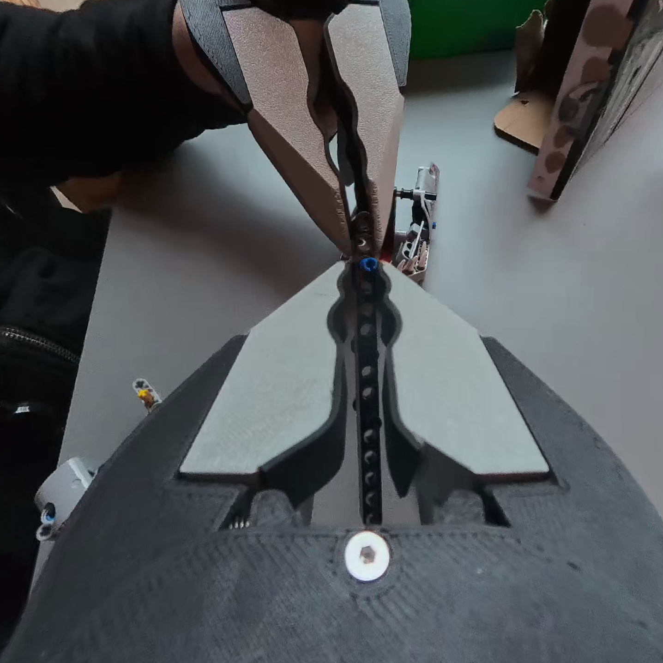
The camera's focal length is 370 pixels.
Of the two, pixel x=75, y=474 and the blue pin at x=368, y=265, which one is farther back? pixel x=75, y=474
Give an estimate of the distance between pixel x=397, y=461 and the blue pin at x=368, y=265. approximately 7.6 cm
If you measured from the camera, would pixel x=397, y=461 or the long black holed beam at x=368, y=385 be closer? pixel x=397, y=461
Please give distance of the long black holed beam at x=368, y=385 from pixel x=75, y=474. approximately 14.5 cm
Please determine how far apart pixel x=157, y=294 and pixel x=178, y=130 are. approximately 12.8 cm
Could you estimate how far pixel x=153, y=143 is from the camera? approximately 30.1 cm
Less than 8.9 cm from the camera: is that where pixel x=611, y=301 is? no
